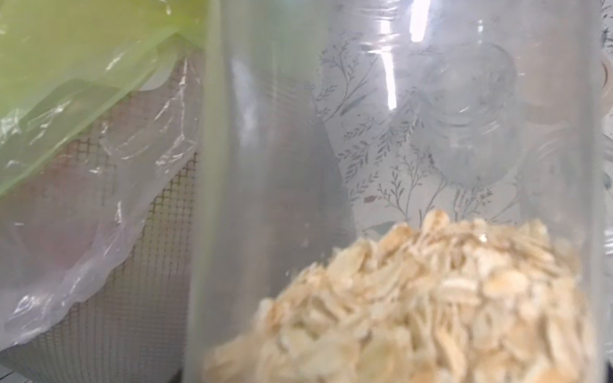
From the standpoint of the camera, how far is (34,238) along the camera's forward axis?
0.708 ft

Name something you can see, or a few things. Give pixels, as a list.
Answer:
- oatmeal (404,374)

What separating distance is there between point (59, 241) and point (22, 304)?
0.089ft

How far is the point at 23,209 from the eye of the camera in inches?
8.17

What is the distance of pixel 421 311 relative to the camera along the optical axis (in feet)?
0.21

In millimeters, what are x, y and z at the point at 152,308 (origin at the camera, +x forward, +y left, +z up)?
(282, 71, -49)

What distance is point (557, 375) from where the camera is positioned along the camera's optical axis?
6.3 cm

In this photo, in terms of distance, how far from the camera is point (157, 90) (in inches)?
8.22

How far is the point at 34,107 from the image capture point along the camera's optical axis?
0.18 m

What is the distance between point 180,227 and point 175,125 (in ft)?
0.18

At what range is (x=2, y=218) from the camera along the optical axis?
20.7 cm

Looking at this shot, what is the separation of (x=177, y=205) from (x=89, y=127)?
0.191ft

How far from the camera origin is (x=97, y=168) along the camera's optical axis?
0.692 feet

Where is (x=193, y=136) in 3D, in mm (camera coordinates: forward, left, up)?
(226, 45, 23)
